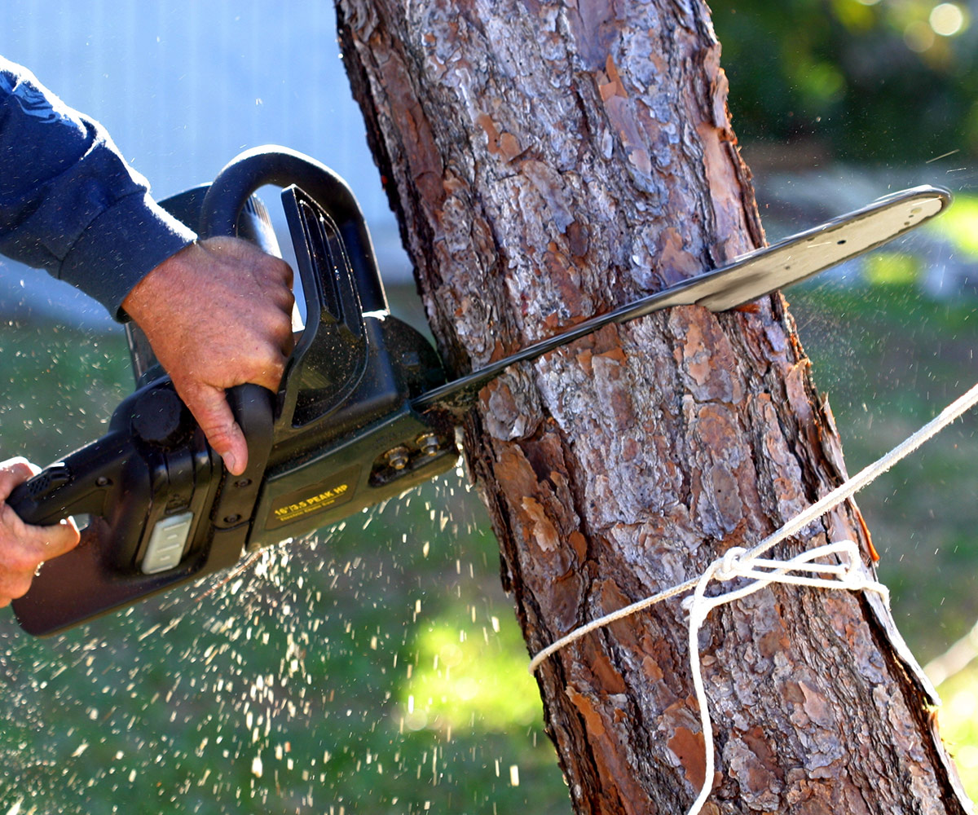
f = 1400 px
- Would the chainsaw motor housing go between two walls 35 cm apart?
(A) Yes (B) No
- A
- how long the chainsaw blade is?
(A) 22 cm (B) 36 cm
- B
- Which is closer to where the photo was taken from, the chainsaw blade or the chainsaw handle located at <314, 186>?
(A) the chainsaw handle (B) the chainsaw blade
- B
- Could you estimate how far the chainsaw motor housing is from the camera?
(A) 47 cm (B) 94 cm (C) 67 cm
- B
